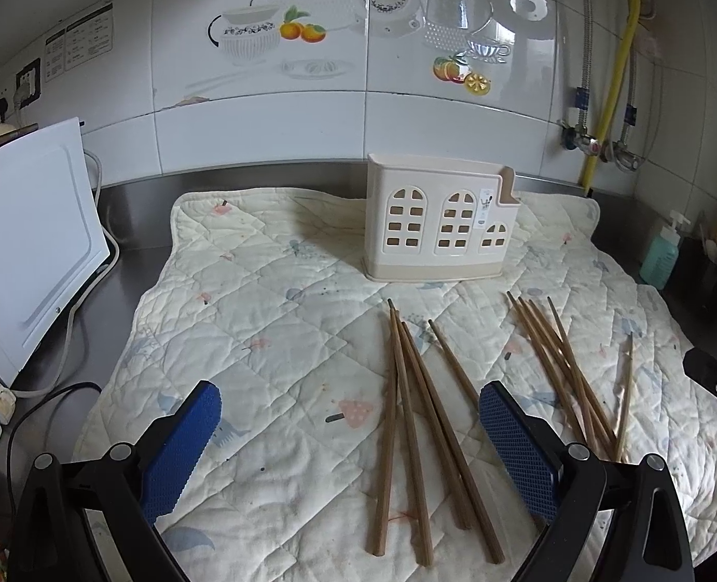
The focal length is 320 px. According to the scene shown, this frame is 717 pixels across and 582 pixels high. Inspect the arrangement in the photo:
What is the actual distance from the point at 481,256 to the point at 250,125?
14.94 inches

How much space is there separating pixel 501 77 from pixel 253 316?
0.514m

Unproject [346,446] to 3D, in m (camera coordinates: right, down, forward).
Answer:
(-0.008, 0.113, 0.213)

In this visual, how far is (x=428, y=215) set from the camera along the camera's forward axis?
0.345 metres

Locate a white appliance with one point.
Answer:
(10, 249)

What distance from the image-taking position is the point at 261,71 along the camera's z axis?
36.6 centimetres

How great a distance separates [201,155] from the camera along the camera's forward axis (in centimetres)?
42.7

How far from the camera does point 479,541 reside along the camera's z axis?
151mm

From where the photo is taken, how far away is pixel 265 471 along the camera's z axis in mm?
191

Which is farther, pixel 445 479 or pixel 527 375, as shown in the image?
pixel 527 375

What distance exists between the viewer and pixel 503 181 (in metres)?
0.384

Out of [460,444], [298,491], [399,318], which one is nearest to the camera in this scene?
[298,491]

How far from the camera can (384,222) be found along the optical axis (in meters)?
0.349

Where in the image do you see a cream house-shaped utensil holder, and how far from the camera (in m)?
[443, 223], 0.352 m

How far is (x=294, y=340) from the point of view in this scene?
0.985ft

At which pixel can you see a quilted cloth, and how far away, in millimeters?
(264, 332), 306 millimeters

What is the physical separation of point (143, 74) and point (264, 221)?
0.329 metres

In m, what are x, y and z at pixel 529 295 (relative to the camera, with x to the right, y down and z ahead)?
(0.226, 0.006, 0.381)

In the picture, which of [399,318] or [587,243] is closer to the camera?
[399,318]

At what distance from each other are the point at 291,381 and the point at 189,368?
0.099 metres
